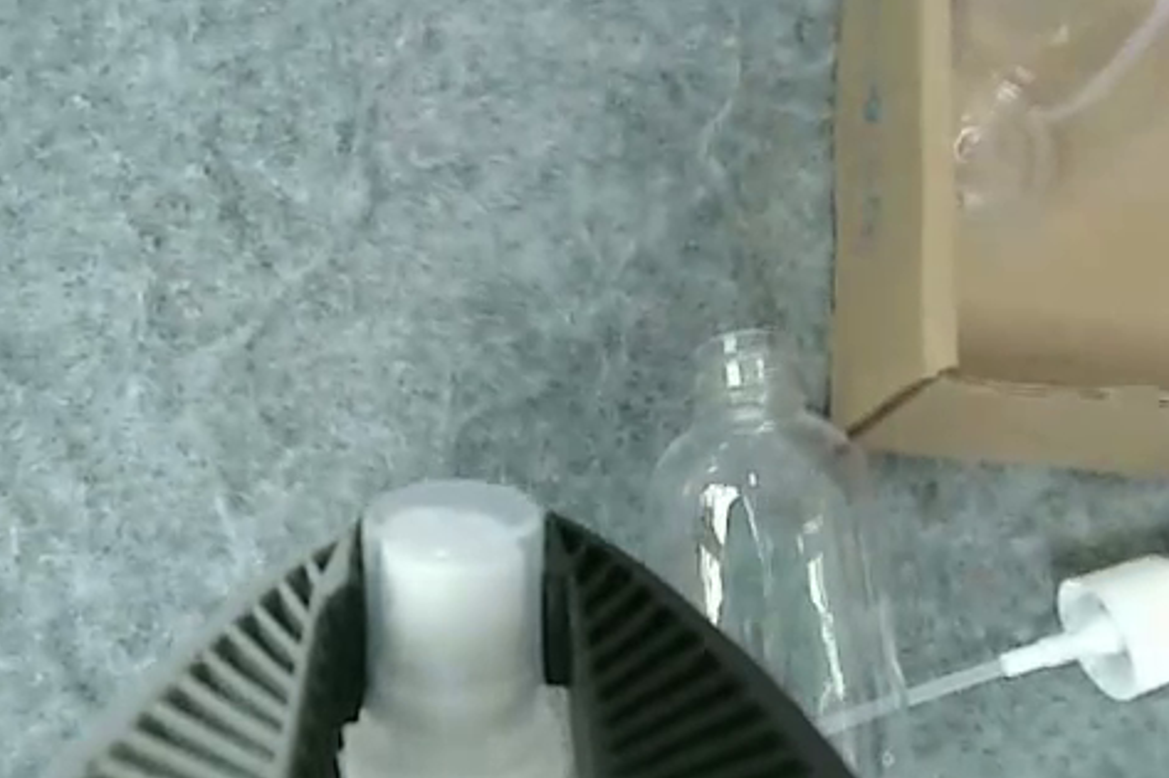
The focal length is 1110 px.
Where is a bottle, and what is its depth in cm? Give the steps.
Pixel: (759, 512)
Edges: (647, 549), (868, 509)
Span in the image = √((868 − 647)² + (549 − 509)²) = 225 px
True span ≈ 4.6 cm
Depth = focal length × true span ÷ span in the image = 1110 × 4.6 ÷ 225 = 22.7 cm
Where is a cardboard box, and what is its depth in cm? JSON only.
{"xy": [1133, 337], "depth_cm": 24.9}
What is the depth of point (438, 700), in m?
0.12
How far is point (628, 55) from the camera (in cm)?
26.8
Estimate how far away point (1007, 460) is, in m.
0.23
